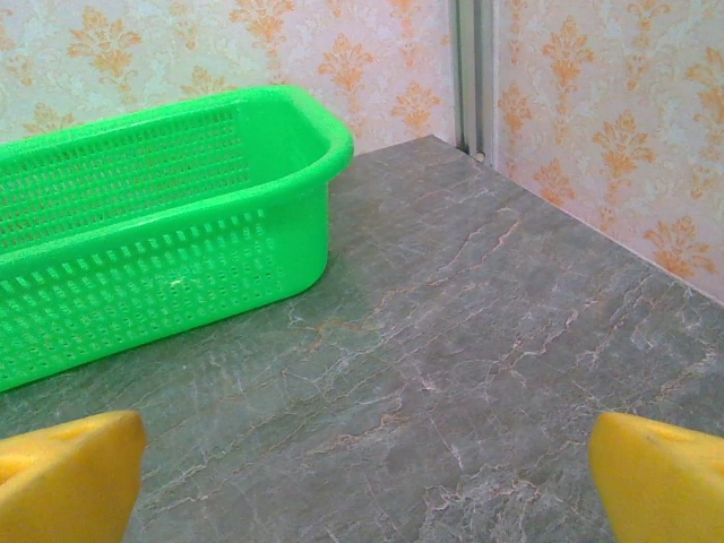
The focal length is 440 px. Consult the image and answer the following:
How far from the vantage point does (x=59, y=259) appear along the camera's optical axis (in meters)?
0.208

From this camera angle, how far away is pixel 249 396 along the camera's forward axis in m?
0.243

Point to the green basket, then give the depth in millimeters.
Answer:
(146, 225), 213 millimeters

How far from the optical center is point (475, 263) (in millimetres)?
309

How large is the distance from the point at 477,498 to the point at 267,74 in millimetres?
415

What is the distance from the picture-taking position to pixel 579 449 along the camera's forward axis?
0.190 m

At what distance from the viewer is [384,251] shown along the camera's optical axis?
338mm

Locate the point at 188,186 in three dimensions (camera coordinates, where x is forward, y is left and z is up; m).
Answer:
(0.441, 0.179, 0.082)

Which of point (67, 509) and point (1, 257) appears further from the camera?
point (1, 257)

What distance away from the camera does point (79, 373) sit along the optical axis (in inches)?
10.93

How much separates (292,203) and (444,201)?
17.7 cm

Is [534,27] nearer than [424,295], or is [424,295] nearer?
[424,295]

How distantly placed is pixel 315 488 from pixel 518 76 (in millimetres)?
420

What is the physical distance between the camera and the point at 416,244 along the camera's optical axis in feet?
1.111

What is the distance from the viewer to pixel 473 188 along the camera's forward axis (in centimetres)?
39.9

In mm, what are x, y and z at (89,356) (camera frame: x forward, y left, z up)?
(271, 171, -55)

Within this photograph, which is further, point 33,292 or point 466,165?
point 466,165

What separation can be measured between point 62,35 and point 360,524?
442 millimetres
